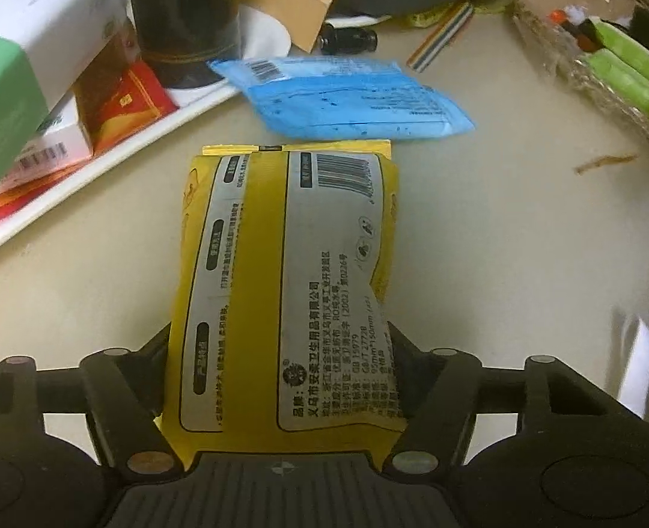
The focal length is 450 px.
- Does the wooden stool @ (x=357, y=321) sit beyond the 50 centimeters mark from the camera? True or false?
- wooden stool not found
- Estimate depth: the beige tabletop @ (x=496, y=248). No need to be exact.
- 20 centimeters
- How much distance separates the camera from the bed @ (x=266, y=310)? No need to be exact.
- can't see any bed
